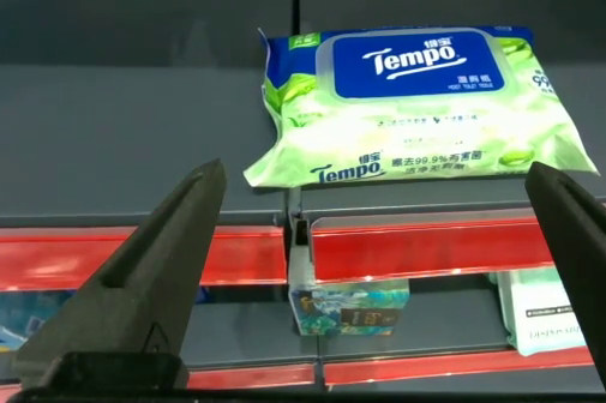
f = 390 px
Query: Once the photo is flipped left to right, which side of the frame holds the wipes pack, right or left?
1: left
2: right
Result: 1
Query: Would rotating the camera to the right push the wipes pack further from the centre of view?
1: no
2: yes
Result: 1
